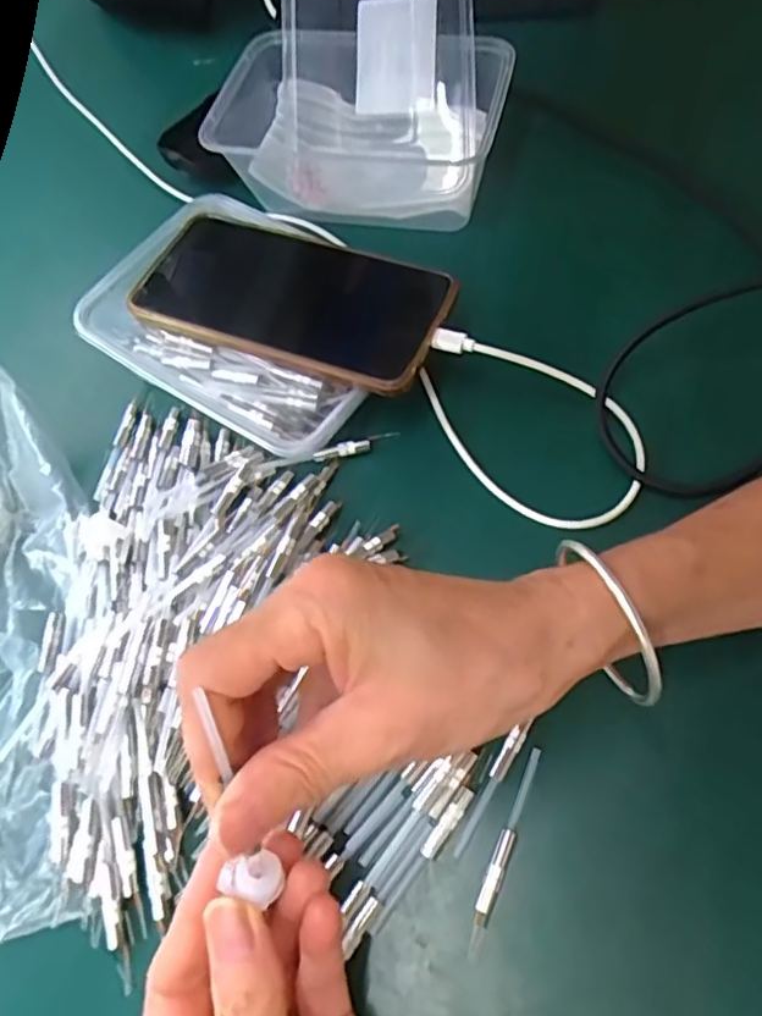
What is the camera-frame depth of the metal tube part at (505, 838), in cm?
27.2
